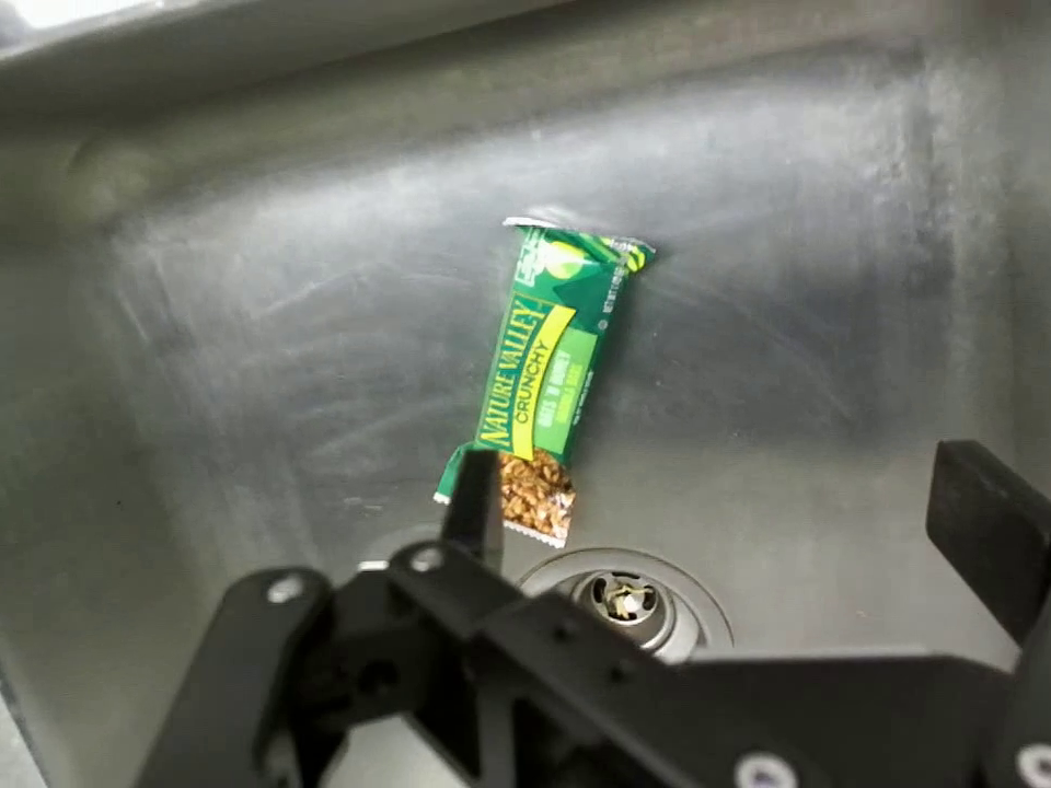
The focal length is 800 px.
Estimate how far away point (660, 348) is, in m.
0.33
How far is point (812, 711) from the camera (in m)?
0.09
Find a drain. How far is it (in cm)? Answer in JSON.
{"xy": [624, 583], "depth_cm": 37.0}
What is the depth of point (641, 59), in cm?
28.6
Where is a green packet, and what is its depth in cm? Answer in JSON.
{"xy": [575, 264], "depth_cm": 29.9}
